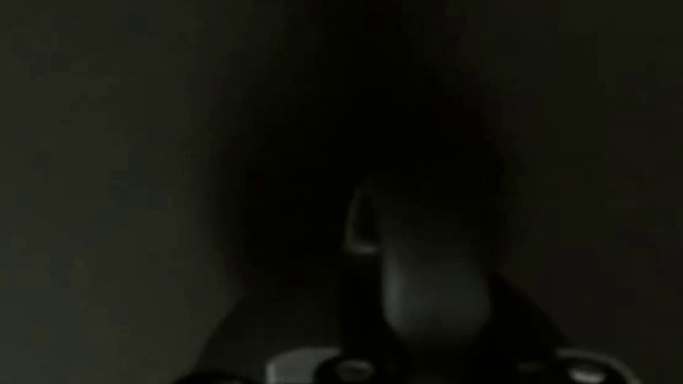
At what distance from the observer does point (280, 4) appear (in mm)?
207

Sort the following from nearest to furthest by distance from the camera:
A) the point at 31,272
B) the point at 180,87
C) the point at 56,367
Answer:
the point at 180,87 < the point at 31,272 < the point at 56,367

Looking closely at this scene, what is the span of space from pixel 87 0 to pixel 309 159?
0.222 ft

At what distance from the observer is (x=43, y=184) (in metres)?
0.232

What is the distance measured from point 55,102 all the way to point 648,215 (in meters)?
0.158

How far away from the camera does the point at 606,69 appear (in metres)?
0.222

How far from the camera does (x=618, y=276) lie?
0.860ft

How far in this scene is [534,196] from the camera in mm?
243

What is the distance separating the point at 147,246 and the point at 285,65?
0.068m

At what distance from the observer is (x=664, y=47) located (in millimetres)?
220

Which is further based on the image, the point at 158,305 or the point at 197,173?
the point at 158,305

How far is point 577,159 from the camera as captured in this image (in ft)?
0.778

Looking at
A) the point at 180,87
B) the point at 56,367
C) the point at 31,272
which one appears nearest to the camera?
the point at 180,87

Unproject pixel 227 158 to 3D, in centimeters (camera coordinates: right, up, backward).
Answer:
(-3.0, 0.9, -23.1)

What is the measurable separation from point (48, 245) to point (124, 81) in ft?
0.193

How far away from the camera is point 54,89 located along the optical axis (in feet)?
0.707

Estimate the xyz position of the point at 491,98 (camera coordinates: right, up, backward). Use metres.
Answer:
(0.036, 0.022, -0.225)

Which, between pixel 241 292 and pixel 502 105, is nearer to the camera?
pixel 502 105

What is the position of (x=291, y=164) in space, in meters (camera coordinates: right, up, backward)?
(-0.013, 0.007, -0.233)

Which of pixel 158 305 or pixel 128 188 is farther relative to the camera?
pixel 158 305

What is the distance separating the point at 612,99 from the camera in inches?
8.95

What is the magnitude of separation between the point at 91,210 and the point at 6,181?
0.023 m

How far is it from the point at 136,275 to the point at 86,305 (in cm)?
2.0
